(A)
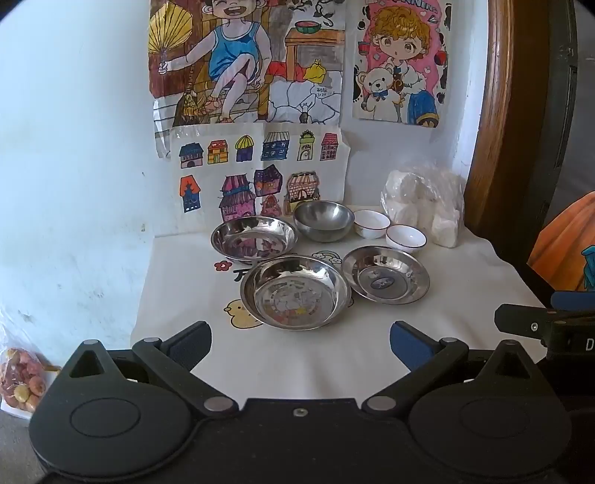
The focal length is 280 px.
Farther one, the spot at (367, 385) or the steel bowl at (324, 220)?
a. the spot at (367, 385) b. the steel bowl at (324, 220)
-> b
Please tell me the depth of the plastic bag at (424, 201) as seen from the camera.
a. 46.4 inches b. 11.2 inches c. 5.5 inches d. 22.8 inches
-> d
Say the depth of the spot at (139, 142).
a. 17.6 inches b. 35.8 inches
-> a
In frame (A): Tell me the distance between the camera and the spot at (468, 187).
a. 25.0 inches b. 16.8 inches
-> a
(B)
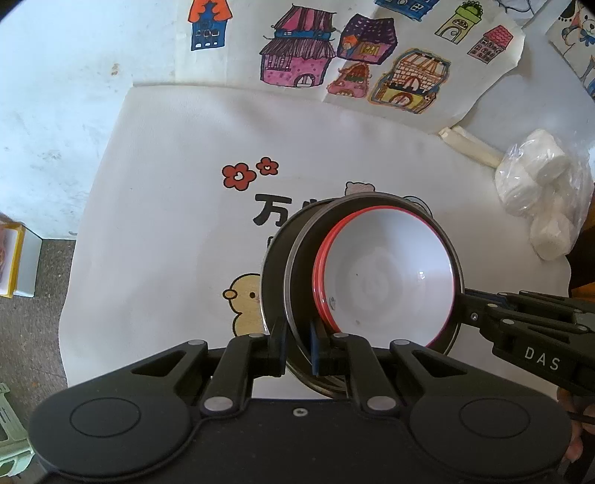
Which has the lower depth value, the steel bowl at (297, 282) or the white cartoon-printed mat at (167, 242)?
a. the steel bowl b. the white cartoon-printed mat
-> a
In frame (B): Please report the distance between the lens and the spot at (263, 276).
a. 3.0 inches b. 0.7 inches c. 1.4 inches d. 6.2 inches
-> d
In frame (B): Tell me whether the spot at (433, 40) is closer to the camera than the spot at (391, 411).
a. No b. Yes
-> a
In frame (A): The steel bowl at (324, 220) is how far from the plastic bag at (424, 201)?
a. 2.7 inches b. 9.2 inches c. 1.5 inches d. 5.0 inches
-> b
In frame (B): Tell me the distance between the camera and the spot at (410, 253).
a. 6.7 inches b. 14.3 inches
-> a
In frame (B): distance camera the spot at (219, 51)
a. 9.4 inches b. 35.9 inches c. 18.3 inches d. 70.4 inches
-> a
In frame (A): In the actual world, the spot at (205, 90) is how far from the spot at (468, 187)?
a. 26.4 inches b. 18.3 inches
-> a
